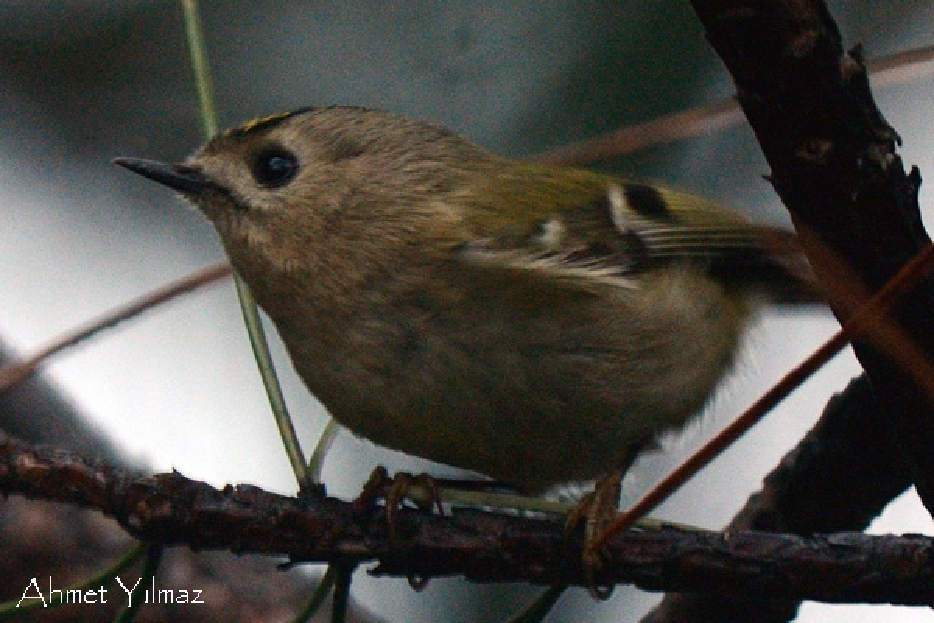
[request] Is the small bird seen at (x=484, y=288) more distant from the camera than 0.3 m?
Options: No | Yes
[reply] No
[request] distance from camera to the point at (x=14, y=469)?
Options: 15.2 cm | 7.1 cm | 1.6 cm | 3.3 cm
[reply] 15.2 cm
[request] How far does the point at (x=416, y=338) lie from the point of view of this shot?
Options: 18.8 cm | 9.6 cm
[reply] 18.8 cm
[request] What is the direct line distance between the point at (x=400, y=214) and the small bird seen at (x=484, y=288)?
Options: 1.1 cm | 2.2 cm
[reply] 2.2 cm
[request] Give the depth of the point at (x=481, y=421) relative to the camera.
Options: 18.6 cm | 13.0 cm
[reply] 18.6 cm
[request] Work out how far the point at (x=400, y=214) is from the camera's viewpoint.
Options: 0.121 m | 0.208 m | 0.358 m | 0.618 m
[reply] 0.208 m
